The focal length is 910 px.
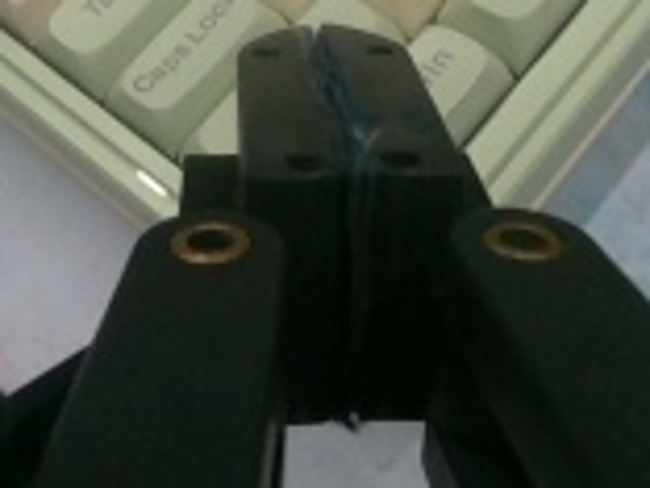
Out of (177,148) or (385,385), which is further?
(177,148)

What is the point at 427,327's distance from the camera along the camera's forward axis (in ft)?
0.294

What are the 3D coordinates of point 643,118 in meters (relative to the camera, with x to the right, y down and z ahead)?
(0.058, -0.023, 0.169)

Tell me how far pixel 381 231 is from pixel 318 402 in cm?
1.9

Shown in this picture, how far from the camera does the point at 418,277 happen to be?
0.291 ft

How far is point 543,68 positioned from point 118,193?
7.8 cm

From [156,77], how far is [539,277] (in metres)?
0.095

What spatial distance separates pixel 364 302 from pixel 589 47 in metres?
0.084

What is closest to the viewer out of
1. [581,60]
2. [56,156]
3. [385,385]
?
[385,385]

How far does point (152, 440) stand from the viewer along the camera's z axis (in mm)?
59

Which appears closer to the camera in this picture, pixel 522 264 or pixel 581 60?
pixel 522 264

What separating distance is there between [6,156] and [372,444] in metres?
0.098

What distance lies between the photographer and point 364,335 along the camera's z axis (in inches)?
3.53

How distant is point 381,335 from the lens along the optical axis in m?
0.090

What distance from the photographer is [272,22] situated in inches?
6.20

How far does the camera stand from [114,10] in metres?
0.158

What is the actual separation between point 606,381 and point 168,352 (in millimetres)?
31

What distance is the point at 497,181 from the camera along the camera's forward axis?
147 mm

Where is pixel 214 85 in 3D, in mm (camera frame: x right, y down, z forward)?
(-19, -27, 153)

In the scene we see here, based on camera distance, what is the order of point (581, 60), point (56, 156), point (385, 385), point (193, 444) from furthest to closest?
point (56, 156), point (581, 60), point (385, 385), point (193, 444)

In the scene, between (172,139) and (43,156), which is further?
(43,156)

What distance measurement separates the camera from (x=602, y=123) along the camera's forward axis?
164mm

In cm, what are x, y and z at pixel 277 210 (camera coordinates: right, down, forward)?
(-0.5, -0.3, 8.7)
